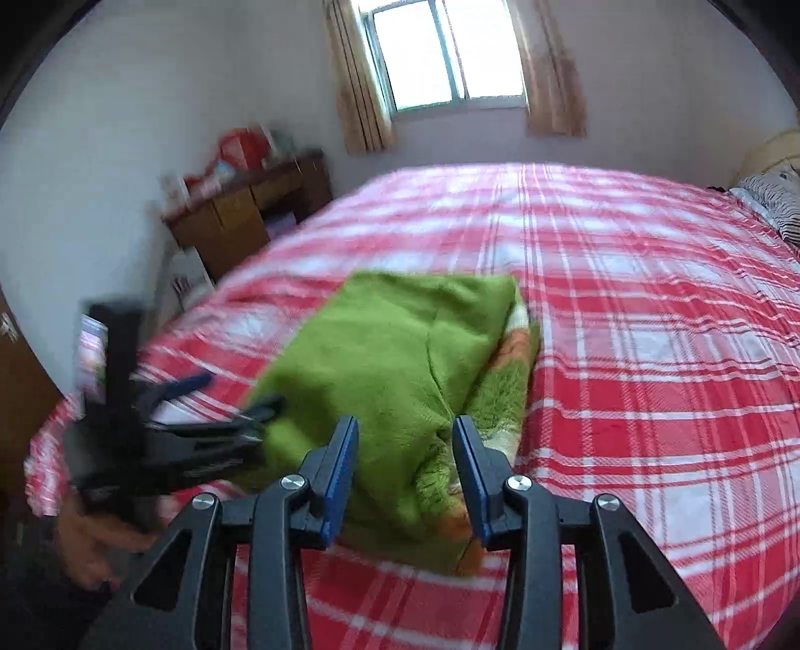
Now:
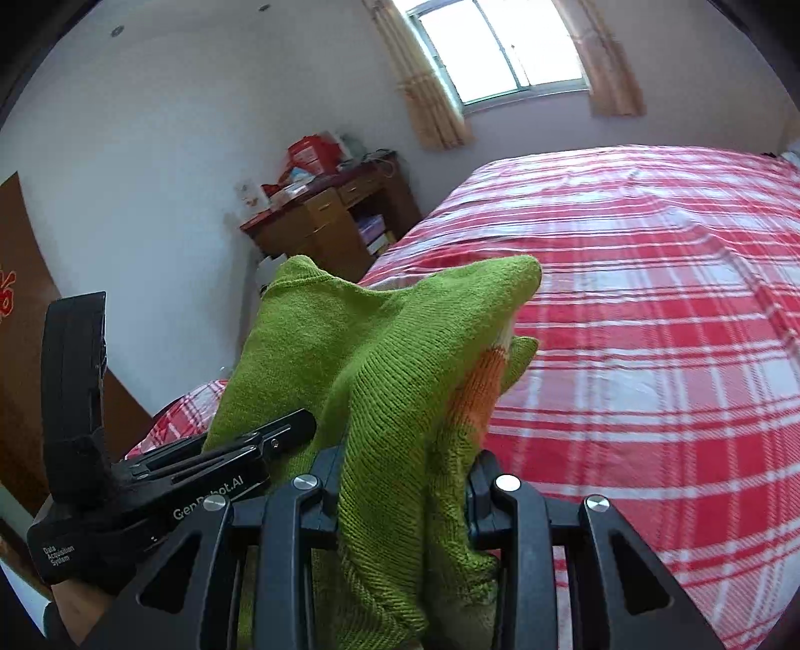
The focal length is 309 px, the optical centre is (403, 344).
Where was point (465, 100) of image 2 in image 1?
[398, 107]
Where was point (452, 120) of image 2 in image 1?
[379, 126]
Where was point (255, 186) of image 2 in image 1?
[177, 179]
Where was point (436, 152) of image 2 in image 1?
[359, 156]
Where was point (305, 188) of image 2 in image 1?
[218, 186]
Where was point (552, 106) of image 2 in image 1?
[485, 119]
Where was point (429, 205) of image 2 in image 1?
hidden
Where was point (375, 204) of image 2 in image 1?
[290, 202]
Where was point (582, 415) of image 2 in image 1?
hidden
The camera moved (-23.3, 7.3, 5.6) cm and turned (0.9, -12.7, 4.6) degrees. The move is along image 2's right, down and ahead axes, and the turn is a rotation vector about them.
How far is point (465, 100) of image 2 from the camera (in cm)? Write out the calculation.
In image 1: (398, 107)
Lens distortion: too large to triangulate
Depth ≈ 165.2 cm
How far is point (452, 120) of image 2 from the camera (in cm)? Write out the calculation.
In image 1: (379, 126)
Lens distortion: too large to triangulate
Depth ≈ 167.0 cm
